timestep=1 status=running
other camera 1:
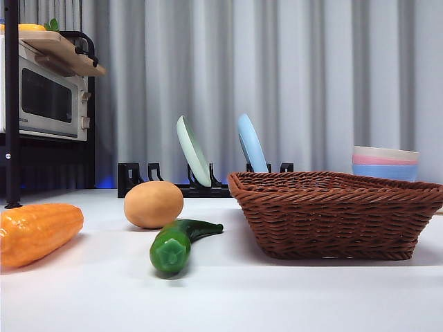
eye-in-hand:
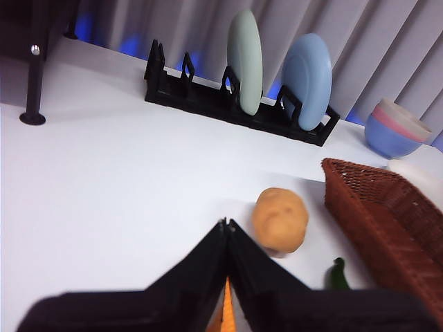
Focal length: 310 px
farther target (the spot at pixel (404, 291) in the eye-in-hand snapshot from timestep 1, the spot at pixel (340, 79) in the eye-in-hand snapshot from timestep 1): the spot at pixel (340, 79) in the eye-in-hand snapshot from timestep 1
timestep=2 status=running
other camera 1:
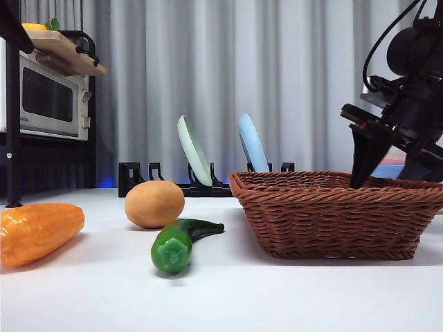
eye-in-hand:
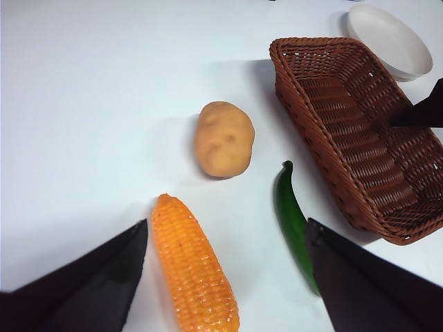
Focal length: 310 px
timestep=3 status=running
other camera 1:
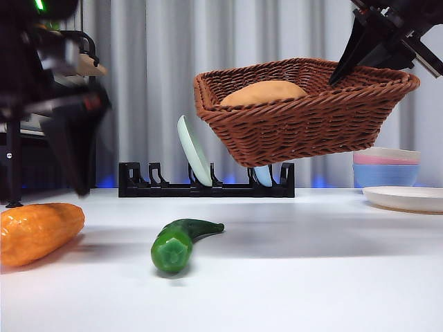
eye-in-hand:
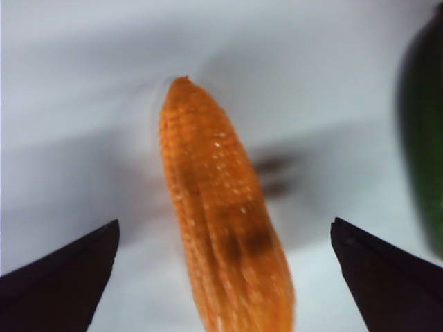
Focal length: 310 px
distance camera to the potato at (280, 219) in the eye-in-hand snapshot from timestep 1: 33.0cm
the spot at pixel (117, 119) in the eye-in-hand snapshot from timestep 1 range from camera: 47.3cm
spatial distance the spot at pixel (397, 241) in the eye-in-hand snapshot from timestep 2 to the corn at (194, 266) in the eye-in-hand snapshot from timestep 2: 20.0cm
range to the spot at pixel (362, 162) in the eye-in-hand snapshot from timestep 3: 19.0cm
